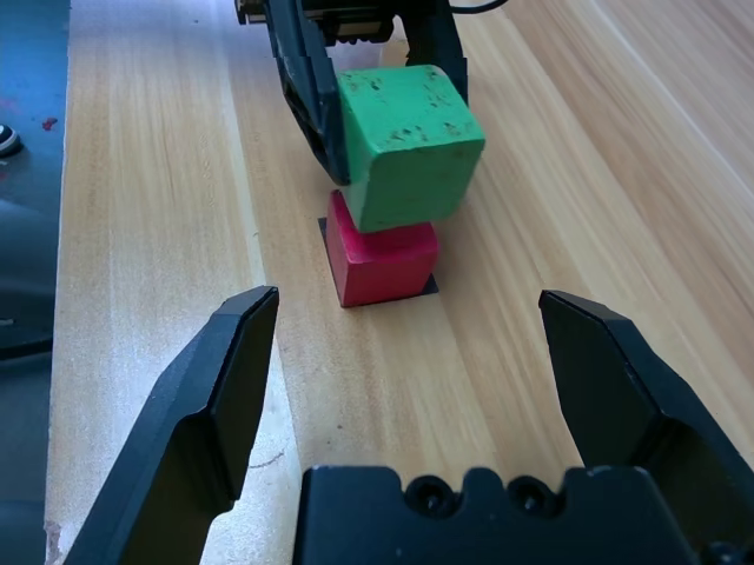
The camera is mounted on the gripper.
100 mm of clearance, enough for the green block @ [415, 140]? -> yes
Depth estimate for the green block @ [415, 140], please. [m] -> 0.146 m
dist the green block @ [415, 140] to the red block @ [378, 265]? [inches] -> 2.4 in
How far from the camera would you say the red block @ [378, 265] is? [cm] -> 19.3 cm
